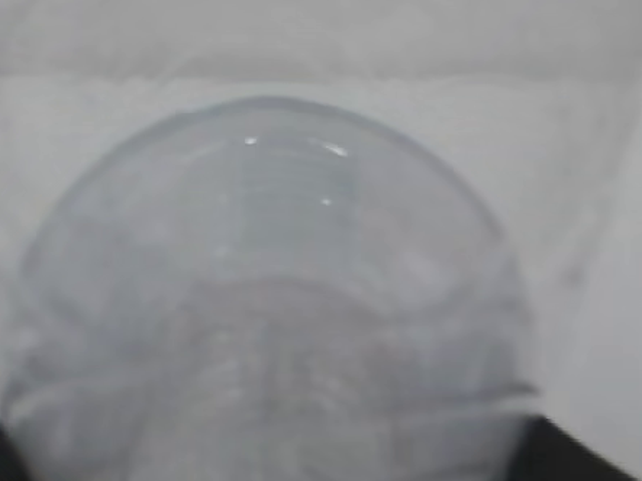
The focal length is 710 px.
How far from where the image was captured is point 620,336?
0.248 m

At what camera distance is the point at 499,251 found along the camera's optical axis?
0.278 m

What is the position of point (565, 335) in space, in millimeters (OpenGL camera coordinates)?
(82, -32, -249)

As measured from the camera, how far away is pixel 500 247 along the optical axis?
28.0 cm

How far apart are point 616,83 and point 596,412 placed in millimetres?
202

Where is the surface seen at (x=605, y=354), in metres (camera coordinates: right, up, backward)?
(0.092, -0.037, -0.242)

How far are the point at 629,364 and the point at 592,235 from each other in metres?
0.062

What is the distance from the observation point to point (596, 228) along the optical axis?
11.35 inches

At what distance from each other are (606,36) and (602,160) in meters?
0.081

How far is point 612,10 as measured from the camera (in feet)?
1.162

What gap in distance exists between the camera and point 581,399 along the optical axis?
0.230 metres

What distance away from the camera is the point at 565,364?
24.0 cm

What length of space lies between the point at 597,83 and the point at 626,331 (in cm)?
16.4

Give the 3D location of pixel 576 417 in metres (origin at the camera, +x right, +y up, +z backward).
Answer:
(0.076, -0.053, -0.225)

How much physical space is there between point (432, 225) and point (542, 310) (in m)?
0.054

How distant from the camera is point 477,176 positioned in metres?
0.312

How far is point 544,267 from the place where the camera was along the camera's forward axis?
0.273 metres

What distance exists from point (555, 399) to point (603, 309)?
0.147 ft
